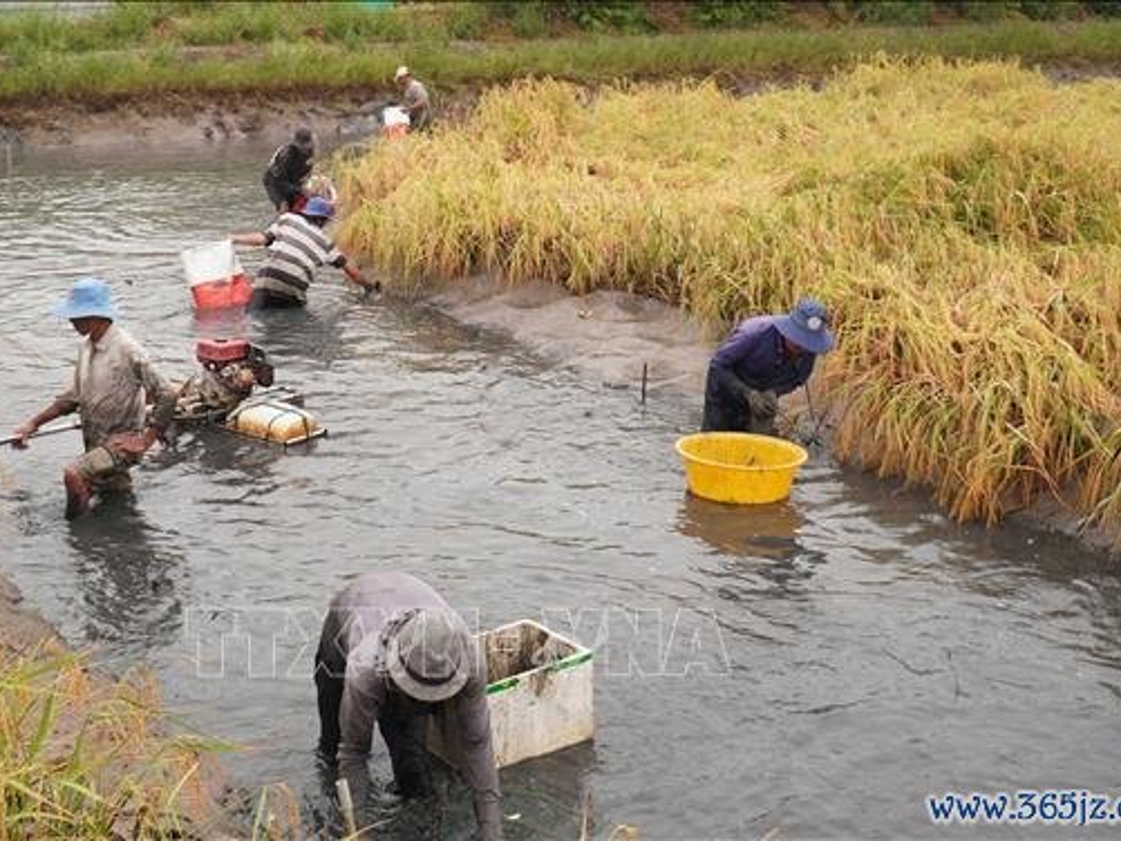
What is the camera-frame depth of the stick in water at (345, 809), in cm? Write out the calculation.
Edge pixels: (341, 778), (352, 840)
Actual size across the line of sight ~ 22.6 cm
Apparent size = sqrt((352 - 341)**2 + (840 - 778)**2) = 63 px
Focal length ~ 1490 px
Distance from the camera = focal length * actual size / apparent size = 1490 * 22.6 / 63 = 534.5 cm
